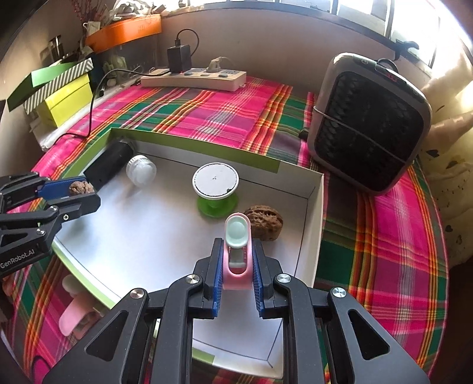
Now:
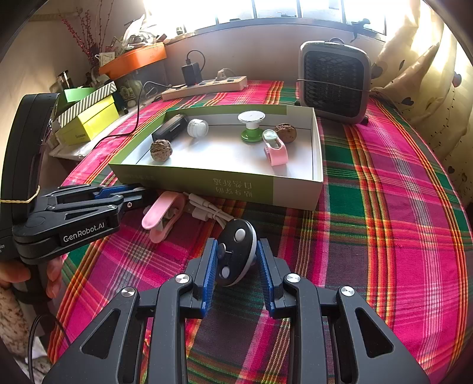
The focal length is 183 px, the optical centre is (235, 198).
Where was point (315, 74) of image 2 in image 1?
[345, 111]
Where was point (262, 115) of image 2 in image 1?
[233, 183]
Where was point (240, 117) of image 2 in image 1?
[196, 179]
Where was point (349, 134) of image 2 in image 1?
[361, 217]
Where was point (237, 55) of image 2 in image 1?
[243, 42]
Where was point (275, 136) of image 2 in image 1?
[244, 241]
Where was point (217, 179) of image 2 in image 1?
hidden
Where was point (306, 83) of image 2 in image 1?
[326, 121]
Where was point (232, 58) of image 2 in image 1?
[236, 45]
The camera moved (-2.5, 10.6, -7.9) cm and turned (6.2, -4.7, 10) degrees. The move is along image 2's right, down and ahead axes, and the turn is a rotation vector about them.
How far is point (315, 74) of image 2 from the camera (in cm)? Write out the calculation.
In image 1: (345, 111)
Lens distortion: too large to triangulate
Estimated depth ~ 20.8 cm
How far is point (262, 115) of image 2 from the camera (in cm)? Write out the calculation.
In image 1: (233, 183)
Lens distortion: too large to triangulate
Estimated depth ~ 20.8 cm
